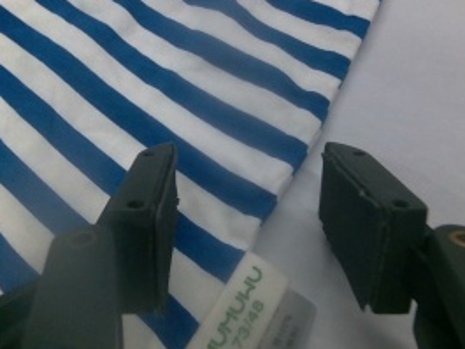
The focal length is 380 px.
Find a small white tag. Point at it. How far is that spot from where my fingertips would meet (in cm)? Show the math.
Where the fingertips would meet: pixel (245, 170), depth ≈ 11.2 cm
Small white tag: pixel (232, 330), depth ≈ 9.4 cm
Forward = object depth - fingertip depth = 9.4 - 11.2 = -1.8 cm
Right of the fingertips ≈ -0.5 cm
Down from the fingertips ≈ 3.9 cm
Total distance = sqrt(forward^2 + right^2 + down^2) = sqrt((-1.8)^2 + (-0.5)^2 + 3.9^2) = 4.3 cm
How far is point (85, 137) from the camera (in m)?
0.124
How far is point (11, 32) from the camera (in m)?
0.147
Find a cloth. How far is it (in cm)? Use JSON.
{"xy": [50, 55], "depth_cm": 14.0}
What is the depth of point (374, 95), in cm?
12.2
